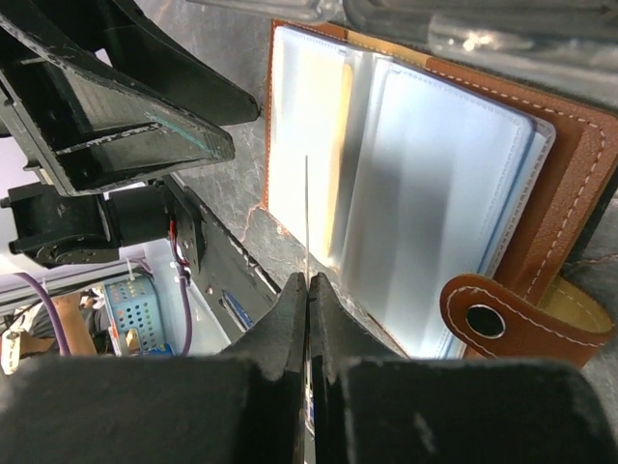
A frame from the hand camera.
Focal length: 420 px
Can you see whether the surface at (159,208) or the surface at (365,55) is farther from the camera? Return JSON.
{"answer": "surface at (159,208)"}
Give me the depth of the surface at (279,51). I need it in cm. A rough figure will do. Return JSON.
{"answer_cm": 18}
Estimate the camera's range to the surface at (91,345). I need it in cm. A rough figure will do. Return JSON.
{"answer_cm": 125}
Quick one: depth of the surface at (575,246), in cm? A rough figure will do. Return JSON.
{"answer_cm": 10}
